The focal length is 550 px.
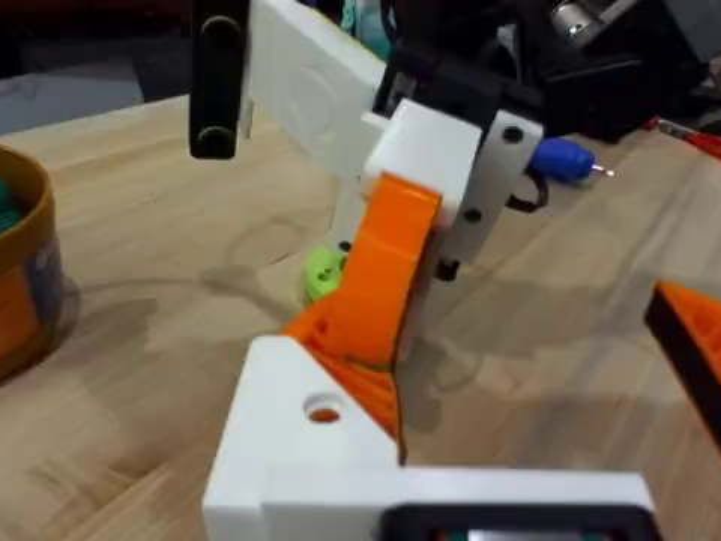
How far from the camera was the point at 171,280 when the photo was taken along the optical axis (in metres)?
0.422

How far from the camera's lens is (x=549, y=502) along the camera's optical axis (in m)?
0.084

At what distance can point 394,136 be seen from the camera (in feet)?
0.569

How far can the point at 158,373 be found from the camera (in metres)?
0.351

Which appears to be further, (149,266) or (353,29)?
(353,29)

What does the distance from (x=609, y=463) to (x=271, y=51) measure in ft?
1.020

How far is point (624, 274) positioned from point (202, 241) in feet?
1.268

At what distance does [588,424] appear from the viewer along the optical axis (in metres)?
0.361

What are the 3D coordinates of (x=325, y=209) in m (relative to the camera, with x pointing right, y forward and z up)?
(-0.033, 0.530, 0.059)

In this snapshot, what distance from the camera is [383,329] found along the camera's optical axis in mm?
144

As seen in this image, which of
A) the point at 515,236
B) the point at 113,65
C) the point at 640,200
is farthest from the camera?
the point at 113,65

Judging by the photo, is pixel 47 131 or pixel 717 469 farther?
pixel 47 131

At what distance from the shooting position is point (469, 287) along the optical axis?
46.2 centimetres

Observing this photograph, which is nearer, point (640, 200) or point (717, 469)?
point (717, 469)

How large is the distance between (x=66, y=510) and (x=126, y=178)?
331 millimetres

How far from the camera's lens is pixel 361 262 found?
14.6 centimetres

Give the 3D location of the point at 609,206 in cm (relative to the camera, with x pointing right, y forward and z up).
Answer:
(28.6, 61.3, 7.3)

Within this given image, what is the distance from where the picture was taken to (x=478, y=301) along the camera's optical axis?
44.9cm

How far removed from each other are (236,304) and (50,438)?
0.144 metres

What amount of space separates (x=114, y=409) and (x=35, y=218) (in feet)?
0.377

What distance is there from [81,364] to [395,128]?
0.272 m

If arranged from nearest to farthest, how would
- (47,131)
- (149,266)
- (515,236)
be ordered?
1. (149,266)
2. (515,236)
3. (47,131)

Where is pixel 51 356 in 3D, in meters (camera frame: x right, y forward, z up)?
(-0.191, 0.352, -0.054)
